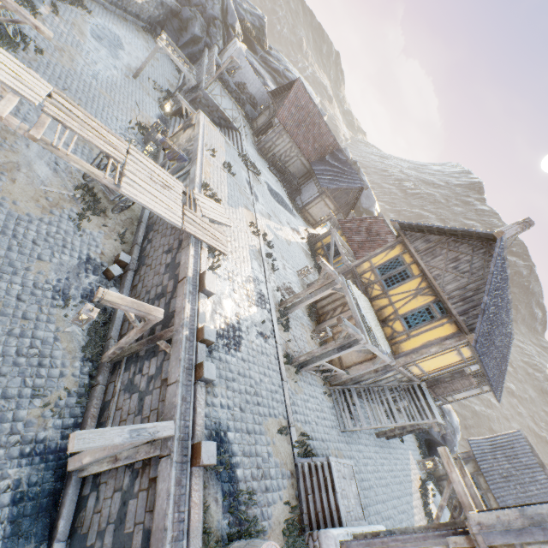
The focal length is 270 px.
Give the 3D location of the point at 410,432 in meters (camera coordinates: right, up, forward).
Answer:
(7.10, -8.26, 14.24)

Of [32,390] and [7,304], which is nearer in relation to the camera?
[32,390]

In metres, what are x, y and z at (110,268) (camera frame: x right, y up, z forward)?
(-5.79, 0.20, 9.73)

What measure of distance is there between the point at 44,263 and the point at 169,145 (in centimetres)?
700

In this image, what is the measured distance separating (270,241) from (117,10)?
81.1ft

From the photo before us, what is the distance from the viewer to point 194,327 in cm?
741

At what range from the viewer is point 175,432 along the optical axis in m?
5.54

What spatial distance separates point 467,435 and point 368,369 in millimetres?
45851

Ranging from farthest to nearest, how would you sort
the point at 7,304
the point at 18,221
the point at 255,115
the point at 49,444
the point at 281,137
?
the point at 255,115 > the point at 281,137 > the point at 18,221 > the point at 7,304 > the point at 49,444

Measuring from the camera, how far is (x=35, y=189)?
935cm

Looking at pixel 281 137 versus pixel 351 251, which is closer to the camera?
pixel 351 251

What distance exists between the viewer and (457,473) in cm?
632

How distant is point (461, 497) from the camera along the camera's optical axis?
19.9 ft

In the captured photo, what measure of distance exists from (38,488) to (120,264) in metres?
6.77

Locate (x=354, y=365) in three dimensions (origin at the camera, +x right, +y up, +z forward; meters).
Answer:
(3.73, -4.25, 12.77)

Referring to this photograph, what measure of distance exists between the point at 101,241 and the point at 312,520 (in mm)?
11271

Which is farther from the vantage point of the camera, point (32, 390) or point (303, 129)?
point (303, 129)

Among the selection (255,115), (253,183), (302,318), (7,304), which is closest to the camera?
(7,304)

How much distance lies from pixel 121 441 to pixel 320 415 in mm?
7806

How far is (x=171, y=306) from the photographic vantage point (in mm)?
8250

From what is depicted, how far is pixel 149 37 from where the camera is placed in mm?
26250

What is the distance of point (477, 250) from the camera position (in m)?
11.5

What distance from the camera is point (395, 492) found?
1245cm
